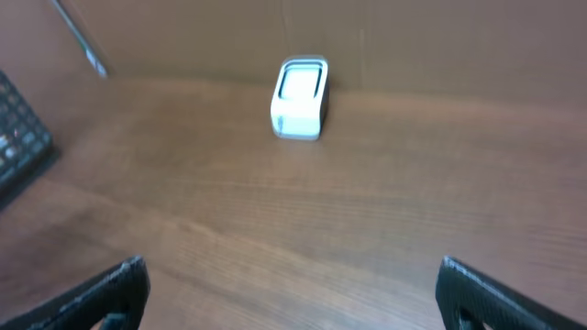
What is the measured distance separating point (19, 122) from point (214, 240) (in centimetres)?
45.8

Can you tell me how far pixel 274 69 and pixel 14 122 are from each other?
1.673 ft

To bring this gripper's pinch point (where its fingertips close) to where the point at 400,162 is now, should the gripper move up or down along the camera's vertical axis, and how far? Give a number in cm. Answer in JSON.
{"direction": "up", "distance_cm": 3.6}

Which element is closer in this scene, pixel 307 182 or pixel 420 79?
pixel 307 182

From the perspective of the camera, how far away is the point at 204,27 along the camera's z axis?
67.5 centimetres

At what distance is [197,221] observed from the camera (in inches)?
17.85

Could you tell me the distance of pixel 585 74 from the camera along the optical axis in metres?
0.447

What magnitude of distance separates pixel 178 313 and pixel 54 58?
0.951 m

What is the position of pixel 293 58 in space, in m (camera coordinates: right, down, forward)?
(0.007, -0.223, 0.630)

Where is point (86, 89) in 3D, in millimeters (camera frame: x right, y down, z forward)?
(-598, -218, 864)

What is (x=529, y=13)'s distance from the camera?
0.421 metres

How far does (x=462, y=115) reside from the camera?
51.0 cm

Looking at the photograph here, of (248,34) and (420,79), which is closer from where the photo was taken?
(420,79)

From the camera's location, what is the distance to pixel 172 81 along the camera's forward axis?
0.796 m

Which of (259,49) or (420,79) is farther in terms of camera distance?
(259,49)

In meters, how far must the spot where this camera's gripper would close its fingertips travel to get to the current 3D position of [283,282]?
0.292

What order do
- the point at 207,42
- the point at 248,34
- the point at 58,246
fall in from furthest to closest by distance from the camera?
the point at 207,42
the point at 248,34
the point at 58,246

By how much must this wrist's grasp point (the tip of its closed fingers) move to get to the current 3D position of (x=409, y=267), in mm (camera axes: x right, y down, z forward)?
(141, 88, 255)

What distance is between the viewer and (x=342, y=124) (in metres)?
0.549

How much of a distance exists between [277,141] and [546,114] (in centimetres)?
44.7

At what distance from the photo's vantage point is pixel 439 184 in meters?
0.422

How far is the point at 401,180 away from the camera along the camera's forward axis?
439mm

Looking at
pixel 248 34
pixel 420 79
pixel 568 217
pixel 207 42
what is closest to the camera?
pixel 568 217

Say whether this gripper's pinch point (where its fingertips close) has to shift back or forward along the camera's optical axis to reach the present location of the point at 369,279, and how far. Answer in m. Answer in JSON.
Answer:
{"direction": "forward", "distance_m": 0.254}

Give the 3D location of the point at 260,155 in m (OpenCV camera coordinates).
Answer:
(-0.053, -0.015, 0.530)

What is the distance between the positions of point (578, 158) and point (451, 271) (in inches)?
19.07

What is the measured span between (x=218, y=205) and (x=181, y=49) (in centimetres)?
48.9
